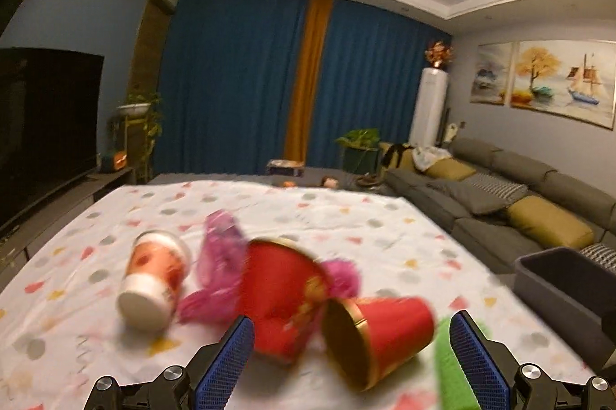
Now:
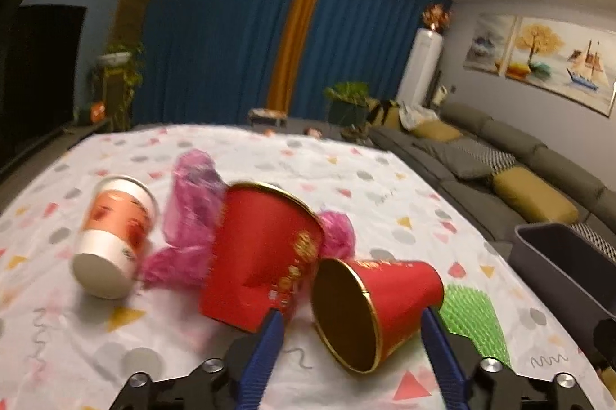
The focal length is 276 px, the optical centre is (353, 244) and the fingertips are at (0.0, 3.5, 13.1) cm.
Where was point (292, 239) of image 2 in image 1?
[303, 284]
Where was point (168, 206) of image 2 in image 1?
[200, 256]
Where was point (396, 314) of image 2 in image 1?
[389, 343]
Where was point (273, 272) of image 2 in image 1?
[287, 309]
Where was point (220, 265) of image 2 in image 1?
[244, 304]
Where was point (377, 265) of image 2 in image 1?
[372, 302]
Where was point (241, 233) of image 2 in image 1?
[261, 278]
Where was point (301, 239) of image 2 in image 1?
[310, 284]
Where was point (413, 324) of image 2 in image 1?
[406, 351]
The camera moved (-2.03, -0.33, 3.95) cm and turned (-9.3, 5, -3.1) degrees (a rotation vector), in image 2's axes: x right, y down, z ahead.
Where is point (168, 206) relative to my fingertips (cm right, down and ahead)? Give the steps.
Same point in image 1: (200, 256)
Lens distortion: too large to triangulate
Estimated depth ≈ 18.0 cm
Right of the camera ≈ -14.6 cm
Down from the camera ≈ -3.1 cm
From the fingertips = (right, down, depth) − fingertips = (-14.6, -3.1, 18.0) − (0.0, 3.5, 13.1) = (-14.6, -6.6, 4.9) cm
Is that point where the fingertips would close? no
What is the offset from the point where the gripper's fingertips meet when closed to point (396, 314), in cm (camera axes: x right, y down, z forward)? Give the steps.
Same point in image 1: (389, 343)
Lens distortion: small
Corrected for the turn = (389, 343) rotated by (9.3, -5, 3.1) degrees = (360, 295)
Shift in x = 360 − 396 = -36 px
Pixels from centre = 360 − 353 = 7 px
Depth = (focal length × move right − pixels from centre × move ahead) ÷ shift = (276 × (-2.03) − 7 × 3.95) ÷ (-36) = (-560.28 − 27.65) ÷ (-36) = -587.93 ÷ (-36) = 16.3 cm
Right of the camera = (x − centre x) × depth ÷ focal length = (396 − 353) × 16.3 ÷ 276 = 2.5 cm
Down from the camera = (y − centre y) × depth ÷ focal length = (314 − 244) × 16.3 ÷ 276 = 4.1 cm
From the fingertips = (right, down, depth) − fingertips = (2.5, 4.1, 16.3) − (0.0, 3.5, 13.1) = (2.5, 0.6, 3.2) cm
Is that point where the fingertips would close? no
